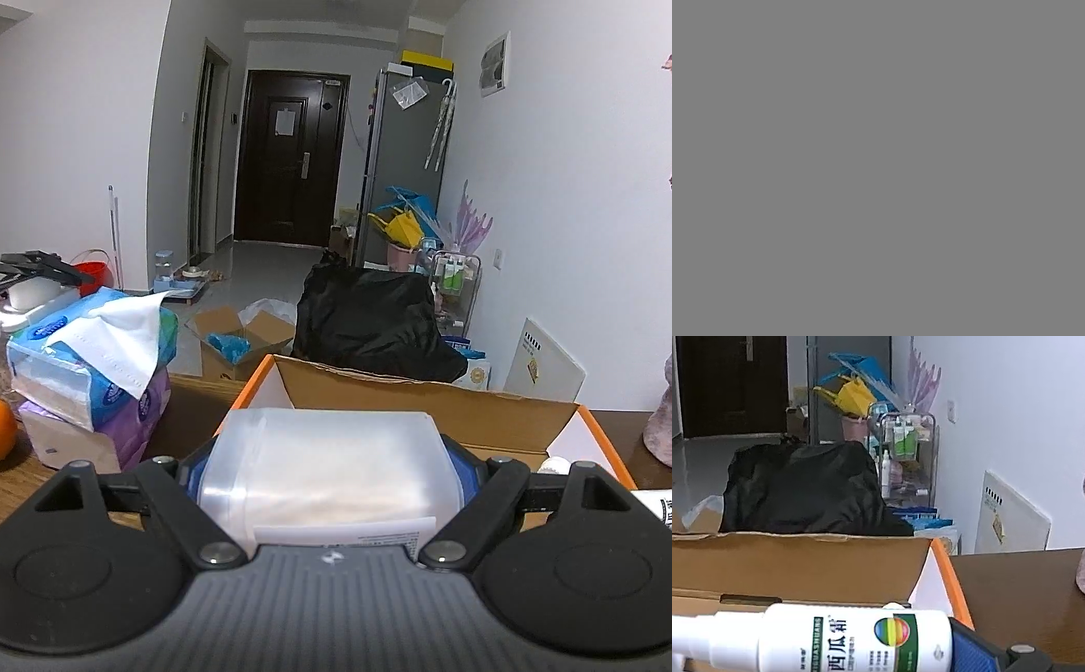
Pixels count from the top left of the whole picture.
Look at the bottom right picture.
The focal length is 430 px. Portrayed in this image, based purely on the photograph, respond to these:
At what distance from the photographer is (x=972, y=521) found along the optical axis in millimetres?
1508

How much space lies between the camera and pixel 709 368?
13.294 feet

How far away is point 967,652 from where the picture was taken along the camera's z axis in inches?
4.49

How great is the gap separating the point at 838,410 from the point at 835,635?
2648 millimetres

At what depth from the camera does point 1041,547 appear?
1.020 metres

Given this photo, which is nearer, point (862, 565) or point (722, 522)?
point (862, 565)

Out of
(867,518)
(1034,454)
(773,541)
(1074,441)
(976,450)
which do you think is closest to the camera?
(773,541)

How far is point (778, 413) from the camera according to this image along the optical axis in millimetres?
4369

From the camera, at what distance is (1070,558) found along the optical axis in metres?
0.481

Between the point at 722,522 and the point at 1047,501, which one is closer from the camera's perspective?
the point at 1047,501

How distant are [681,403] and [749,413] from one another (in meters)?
0.748

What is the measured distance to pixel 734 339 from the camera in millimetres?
4001

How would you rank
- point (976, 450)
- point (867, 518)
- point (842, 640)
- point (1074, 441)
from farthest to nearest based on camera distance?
point (976, 450) > point (867, 518) > point (1074, 441) > point (842, 640)

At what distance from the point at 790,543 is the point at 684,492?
2681mm

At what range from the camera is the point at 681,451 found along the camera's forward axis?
3.726m

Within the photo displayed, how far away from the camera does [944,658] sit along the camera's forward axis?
0.384 ft

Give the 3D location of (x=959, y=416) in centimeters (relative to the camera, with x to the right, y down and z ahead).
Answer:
(31.4, -33.2, 160.3)

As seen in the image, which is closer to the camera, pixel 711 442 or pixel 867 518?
pixel 867 518

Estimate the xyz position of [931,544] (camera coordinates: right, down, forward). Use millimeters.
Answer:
(44, 34, 355)

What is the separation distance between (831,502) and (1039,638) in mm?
1075

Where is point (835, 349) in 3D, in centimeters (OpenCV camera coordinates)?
(-25.1, -99.8, 265.5)

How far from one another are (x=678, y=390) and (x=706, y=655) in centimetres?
460.0

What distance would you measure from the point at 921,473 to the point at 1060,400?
3.294 feet
